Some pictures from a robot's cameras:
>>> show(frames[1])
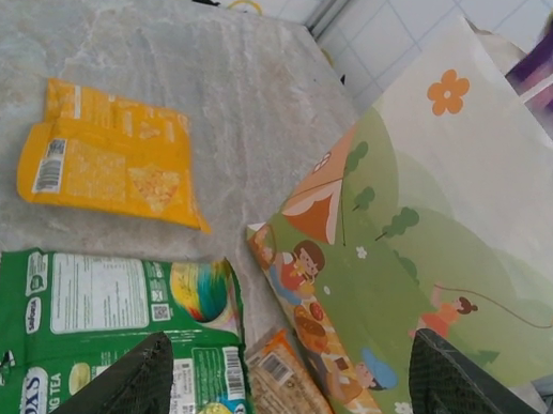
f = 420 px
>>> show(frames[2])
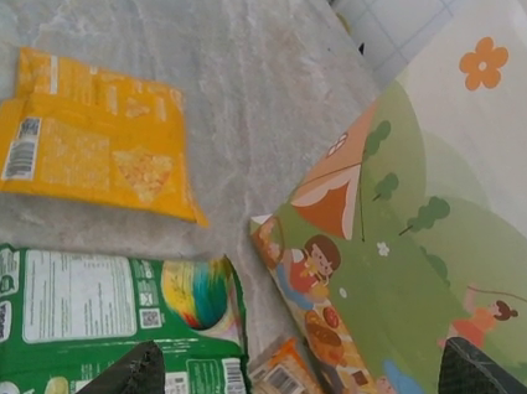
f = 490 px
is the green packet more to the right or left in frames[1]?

left

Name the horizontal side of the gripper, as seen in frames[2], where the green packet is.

left

